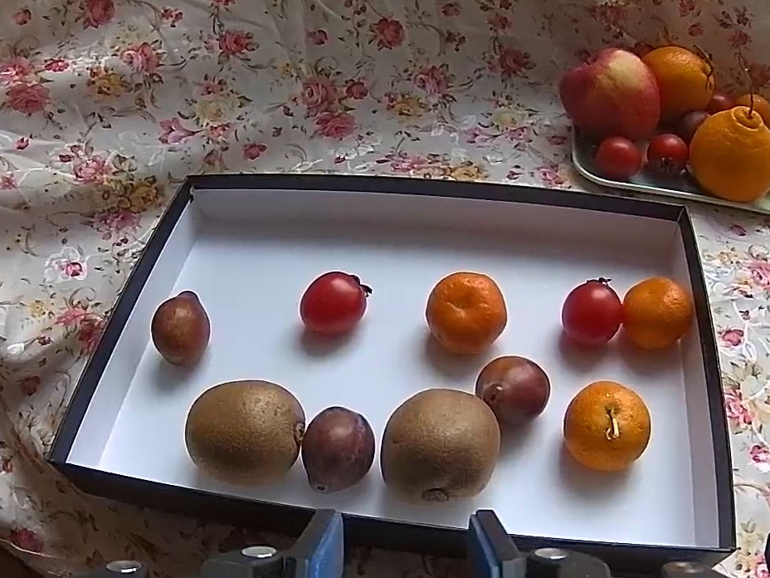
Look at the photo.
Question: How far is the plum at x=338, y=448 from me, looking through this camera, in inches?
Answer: 10.7 inches or so.

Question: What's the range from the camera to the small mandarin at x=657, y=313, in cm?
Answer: 29.9 centimeters, roughly.

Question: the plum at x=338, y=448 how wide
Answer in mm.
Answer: Close to 34 millimeters.

